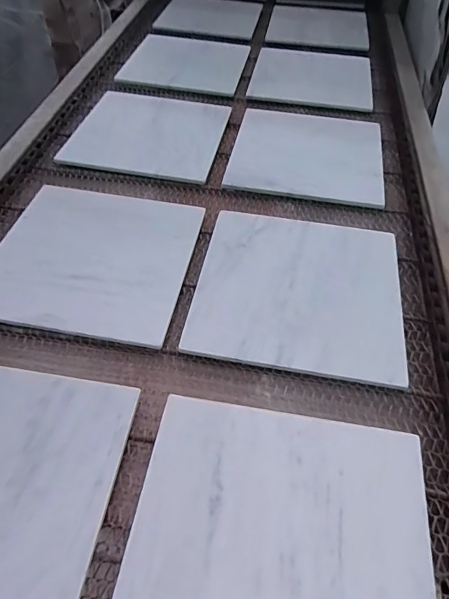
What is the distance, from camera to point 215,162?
901mm

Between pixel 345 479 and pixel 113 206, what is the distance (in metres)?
0.56

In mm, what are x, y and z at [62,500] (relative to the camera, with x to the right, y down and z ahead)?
(-171, 212, 476)

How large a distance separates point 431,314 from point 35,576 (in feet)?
1.94

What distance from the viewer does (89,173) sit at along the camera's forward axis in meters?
0.87

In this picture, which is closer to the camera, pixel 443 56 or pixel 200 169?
pixel 200 169

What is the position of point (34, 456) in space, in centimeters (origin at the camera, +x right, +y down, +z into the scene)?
(-21.2, 17.5, 50.5)

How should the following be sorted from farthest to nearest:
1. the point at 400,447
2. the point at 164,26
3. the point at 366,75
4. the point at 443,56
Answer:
the point at 164,26
the point at 366,75
the point at 443,56
the point at 400,447

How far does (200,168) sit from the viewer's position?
88.2cm

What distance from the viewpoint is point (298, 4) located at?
57.72 inches

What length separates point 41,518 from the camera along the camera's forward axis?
1.526 feet

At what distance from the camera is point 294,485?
0.49 metres

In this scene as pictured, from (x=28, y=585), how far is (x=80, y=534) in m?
0.06

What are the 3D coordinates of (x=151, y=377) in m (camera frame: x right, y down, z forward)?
(-0.096, 0.103, 0.596)

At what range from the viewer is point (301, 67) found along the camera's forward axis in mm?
1179

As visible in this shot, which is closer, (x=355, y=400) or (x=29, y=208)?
(x=355, y=400)

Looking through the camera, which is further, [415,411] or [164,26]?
[164,26]

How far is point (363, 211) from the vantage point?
0.82 metres

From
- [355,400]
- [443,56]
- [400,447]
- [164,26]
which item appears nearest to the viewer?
[400,447]

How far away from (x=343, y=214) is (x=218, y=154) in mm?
287

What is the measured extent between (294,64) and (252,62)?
0.358ft

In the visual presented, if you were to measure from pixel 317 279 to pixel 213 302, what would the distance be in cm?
16.6

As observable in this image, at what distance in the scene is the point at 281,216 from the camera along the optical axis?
0.81 m
